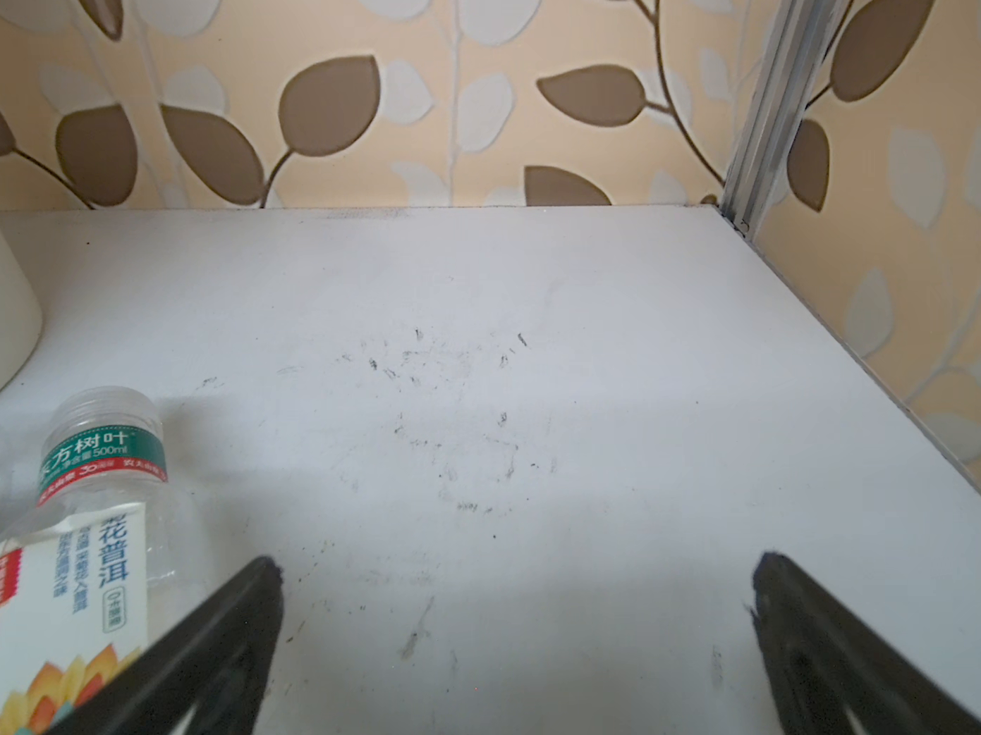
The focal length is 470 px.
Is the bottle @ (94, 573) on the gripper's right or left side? Looks like left.
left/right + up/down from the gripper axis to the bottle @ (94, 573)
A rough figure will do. The gripper should go 0.12 meters to the left and 0.04 meters down.
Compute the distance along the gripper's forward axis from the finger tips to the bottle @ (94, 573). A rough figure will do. 0.03 meters more.
